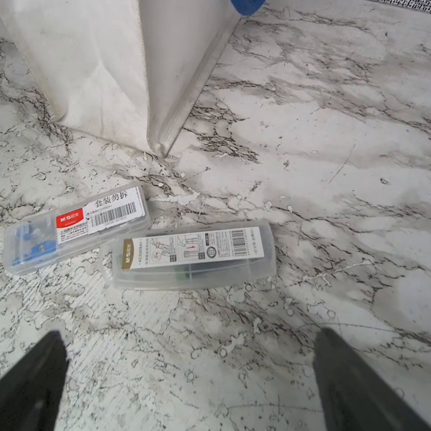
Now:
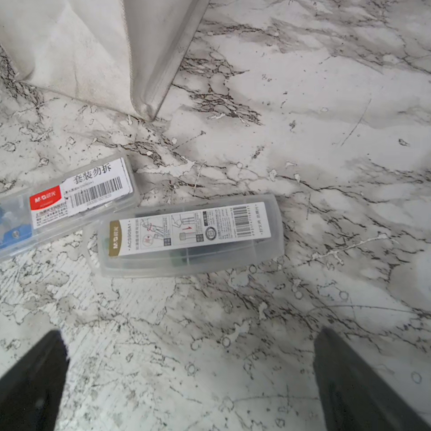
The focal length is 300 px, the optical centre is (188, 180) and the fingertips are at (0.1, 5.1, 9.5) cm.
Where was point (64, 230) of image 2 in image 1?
[83, 246]
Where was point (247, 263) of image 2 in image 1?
[243, 281]
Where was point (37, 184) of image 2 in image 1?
[62, 207]
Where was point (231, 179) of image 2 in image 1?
[232, 208]
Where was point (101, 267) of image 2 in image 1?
[114, 279]
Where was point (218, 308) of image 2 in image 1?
[216, 321]
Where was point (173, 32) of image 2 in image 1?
[184, 85]
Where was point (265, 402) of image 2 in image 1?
[258, 410]
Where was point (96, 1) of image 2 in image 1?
[124, 60]
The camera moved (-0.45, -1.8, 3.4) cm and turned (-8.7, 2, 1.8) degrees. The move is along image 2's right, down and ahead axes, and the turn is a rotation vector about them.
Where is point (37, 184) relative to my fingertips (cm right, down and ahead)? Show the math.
Same point in image 1: (62, 207)
Lens distortion: small, but non-square pixels can throw off triangulation
Depth ≈ 25.4 cm
Right of the camera = (x - centre x) × depth / focal length = (37 - 188) × 25.4 / 300 = -12.8 cm
Down from the camera = (y - centre y) × depth / focal length = (184 - 180) × 25.4 / 300 = 0.3 cm
Offset = (right, down, depth) - fingertips = (-12.8, 0.3, 25.4) - (0.1, 5.1, 9.5) = (-12.9, -4.8, 15.9) cm
Would the fingertips close on that exact spot? no
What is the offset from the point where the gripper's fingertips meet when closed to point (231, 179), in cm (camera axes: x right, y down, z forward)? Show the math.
Same point in image 1: (232, 208)
Lens distortion: small, but non-square pixels can throw off triangulation
Depth ≈ 24.1 cm
Right of the camera = (x - centre x) × depth / focal length = (231 - 188) × 24.1 / 300 = 3.5 cm
Down from the camera = (y - centre y) × depth / focal length = (179 - 180) × 24.1 / 300 = -0.1 cm
Offset = (right, down, depth) - fingertips = (3.5, -0.1, 24.1) - (0.1, 5.1, 9.5) = (3.4, -5.2, 14.6) cm
Would the fingertips close on that exact spot? no
